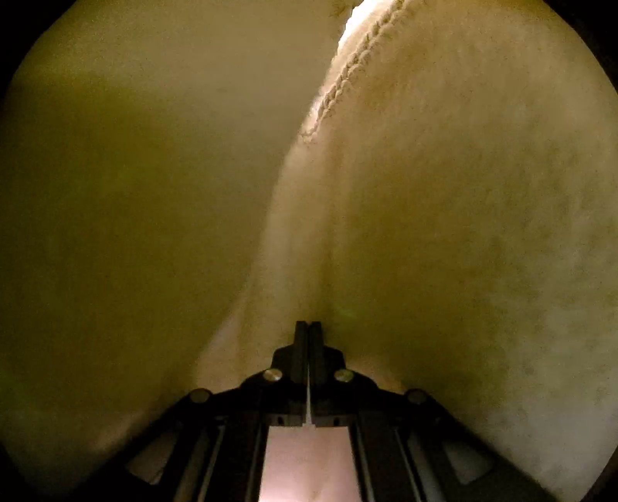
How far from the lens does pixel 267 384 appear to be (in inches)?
2.97

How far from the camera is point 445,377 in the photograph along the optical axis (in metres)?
0.066

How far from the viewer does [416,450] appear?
0.051 metres

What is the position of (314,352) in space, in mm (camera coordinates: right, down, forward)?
(2, 38, 99)

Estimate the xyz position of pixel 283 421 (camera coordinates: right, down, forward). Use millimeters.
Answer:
(-9, 55, 70)

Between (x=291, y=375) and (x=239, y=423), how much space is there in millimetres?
33

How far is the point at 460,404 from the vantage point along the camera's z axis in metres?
0.057

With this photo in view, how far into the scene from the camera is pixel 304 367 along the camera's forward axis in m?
0.093

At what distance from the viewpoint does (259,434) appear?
0.053 metres

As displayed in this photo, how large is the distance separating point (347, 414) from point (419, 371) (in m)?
0.033

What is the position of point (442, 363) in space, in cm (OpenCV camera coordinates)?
(4.7, 3.4, 6.9)

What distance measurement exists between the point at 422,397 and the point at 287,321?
0.309ft

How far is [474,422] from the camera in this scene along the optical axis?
4.9 centimetres

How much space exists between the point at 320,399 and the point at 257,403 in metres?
0.023

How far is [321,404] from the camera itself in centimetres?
7.2

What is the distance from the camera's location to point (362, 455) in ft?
0.156
